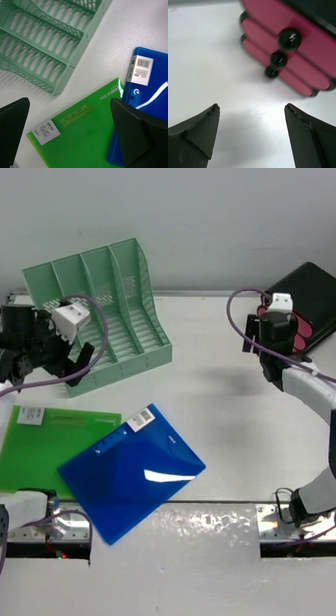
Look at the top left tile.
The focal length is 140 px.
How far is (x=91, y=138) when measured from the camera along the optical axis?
37.9 centimetres

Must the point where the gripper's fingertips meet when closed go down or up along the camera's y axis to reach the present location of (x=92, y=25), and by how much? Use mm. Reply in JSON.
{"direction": "up", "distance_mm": 151}

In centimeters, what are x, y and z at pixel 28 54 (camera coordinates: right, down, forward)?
(-16.6, -8.9, 39.7)

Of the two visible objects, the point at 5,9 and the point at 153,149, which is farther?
the point at 5,9

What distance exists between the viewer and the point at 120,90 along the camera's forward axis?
367 millimetres

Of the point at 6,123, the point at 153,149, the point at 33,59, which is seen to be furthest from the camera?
the point at 33,59

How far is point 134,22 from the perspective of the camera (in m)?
0.373

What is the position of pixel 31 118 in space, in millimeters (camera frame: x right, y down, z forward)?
(-159, 104, 401)

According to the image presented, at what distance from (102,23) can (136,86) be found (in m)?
0.193

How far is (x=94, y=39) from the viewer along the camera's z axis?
0.383 metres

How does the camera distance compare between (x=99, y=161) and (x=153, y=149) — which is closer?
(x=153, y=149)

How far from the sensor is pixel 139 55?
1.151ft

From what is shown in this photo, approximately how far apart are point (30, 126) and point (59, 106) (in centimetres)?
11.3

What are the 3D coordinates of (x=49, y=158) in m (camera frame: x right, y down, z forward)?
(-0.100, 0.219, 0.389)

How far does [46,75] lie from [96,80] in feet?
0.472

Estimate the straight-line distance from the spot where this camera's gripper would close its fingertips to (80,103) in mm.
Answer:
233

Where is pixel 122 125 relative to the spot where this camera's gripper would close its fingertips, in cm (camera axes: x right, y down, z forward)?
(4.8, 1.7, -3.0)

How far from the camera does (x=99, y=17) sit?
13.41 inches

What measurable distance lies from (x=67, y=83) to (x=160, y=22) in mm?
293

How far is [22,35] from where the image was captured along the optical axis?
39.7 centimetres

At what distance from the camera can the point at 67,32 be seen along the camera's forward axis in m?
0.375

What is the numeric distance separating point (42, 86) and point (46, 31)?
169 mm

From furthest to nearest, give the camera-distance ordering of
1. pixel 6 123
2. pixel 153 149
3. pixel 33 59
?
pixel 33 59
pixel 6 123
pixel 153 149

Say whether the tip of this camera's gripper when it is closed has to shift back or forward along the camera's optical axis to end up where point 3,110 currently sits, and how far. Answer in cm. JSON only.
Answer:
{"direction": "back", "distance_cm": 5.0}

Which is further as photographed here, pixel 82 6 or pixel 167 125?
pixel 82 6

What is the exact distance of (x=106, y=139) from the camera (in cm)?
37.6

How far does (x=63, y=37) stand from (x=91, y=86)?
0.160 m
